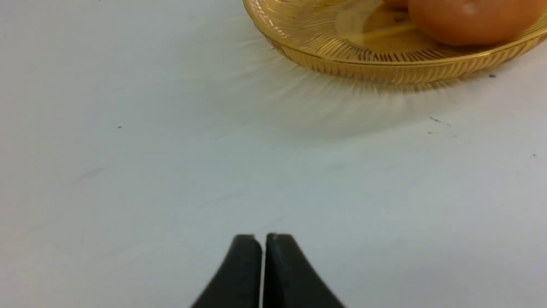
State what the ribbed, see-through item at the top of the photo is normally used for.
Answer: It is normally used for holding or serving food.
I want to know how far the surface at (298, 200) is from the camera.
Answer: approximately 294 millimeters
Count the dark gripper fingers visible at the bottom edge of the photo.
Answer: Two fingers
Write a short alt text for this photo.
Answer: A ribbed amber dish holding round orange-brown items sits on a pale surface, with dark gripper tips at the bottom edge.
